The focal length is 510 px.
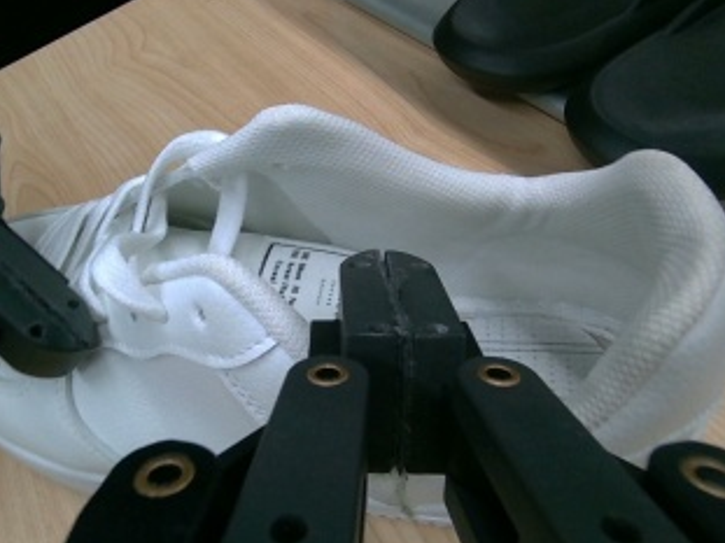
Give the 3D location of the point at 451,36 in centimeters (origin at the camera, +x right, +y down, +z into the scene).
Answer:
(4.4, -11.8, 25.3)

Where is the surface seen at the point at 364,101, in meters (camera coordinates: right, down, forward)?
(0.001, -0.098, 0.291)

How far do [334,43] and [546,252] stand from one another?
259mm

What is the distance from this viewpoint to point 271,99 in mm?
309

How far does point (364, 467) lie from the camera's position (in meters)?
0.060

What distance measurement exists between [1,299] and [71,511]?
105 mm

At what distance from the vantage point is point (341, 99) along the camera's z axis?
0.297m

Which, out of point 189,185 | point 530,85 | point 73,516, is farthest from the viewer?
point 530,85

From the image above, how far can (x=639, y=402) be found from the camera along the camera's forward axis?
0.084m

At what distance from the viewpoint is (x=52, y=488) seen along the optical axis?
190 mm

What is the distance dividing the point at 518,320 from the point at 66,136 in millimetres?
319

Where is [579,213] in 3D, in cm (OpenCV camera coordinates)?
(4.4, -1.2, 10.5)

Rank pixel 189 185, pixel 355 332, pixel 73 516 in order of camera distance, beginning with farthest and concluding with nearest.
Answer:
pixel 73 516
pixel 189 185
pixel 355 332

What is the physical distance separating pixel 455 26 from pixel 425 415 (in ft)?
0.752

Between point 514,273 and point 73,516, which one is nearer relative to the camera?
point 514,273

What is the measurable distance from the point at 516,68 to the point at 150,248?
17.9 cm

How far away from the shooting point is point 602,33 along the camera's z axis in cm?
23.1

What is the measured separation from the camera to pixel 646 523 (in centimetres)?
4.9

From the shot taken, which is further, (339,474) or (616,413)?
(616,413)

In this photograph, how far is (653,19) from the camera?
231 millimetres

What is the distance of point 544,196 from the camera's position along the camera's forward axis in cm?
10.8

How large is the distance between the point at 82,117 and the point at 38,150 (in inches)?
1.43
